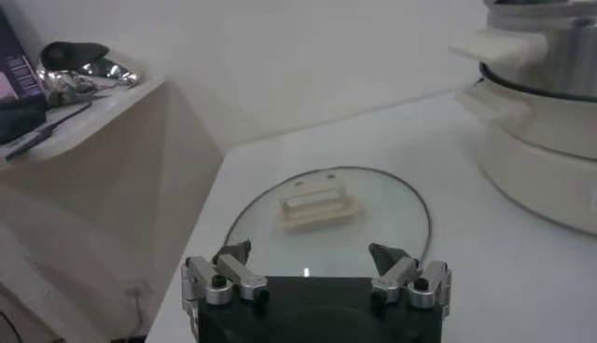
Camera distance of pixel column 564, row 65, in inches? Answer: 9.8
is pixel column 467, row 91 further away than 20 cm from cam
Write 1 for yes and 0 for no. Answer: 1
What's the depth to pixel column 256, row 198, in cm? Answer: 52.1
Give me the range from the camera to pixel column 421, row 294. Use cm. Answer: 14.4
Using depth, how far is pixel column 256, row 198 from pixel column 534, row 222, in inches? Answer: 15.1
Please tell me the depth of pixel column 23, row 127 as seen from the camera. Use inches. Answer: 18.2
